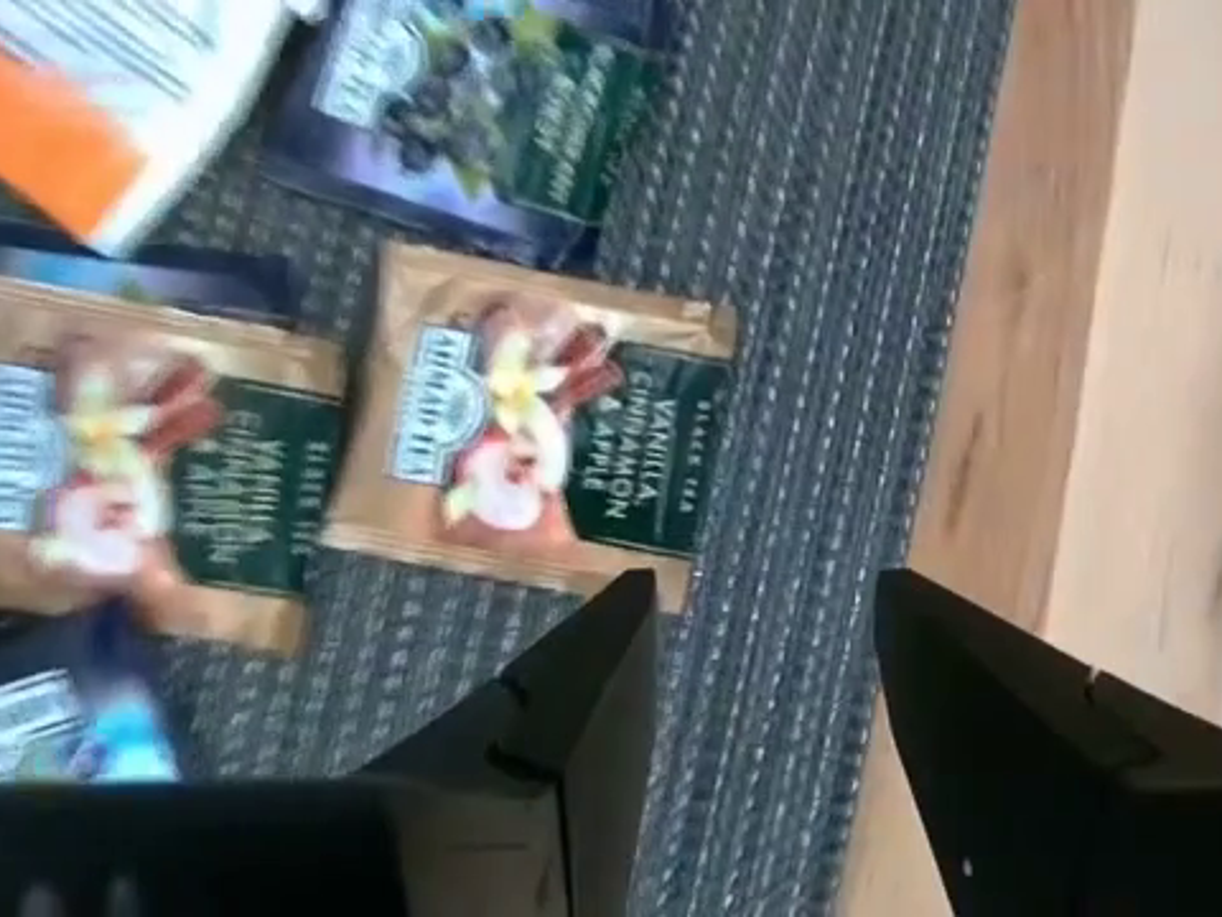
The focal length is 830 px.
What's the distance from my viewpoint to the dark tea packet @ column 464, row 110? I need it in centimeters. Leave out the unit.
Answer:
18.3
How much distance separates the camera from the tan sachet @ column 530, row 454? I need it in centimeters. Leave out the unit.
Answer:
17.8
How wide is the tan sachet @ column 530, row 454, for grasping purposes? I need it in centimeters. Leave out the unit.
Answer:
7.6
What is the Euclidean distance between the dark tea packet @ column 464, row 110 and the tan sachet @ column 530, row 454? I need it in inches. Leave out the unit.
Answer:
3.1
